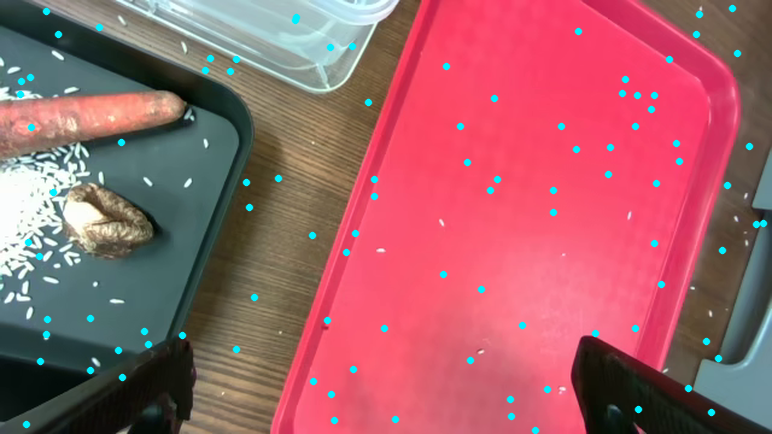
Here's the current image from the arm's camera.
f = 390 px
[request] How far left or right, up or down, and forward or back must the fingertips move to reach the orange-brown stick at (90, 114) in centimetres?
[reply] The orange-brown stick at (90, 114) is 14.9 centimeters left, 3.3 centimeters up and 12.8 centimeters forward.
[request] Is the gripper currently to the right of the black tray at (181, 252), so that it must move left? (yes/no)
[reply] yes
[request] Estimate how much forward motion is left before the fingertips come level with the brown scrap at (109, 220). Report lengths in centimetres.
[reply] Estimated 10.1 centimeters.
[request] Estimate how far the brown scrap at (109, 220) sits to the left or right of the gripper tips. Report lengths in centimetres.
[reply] Best guess: 13.7 centimeters left.
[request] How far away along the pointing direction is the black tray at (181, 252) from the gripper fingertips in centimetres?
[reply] About 12.8 centimeters.
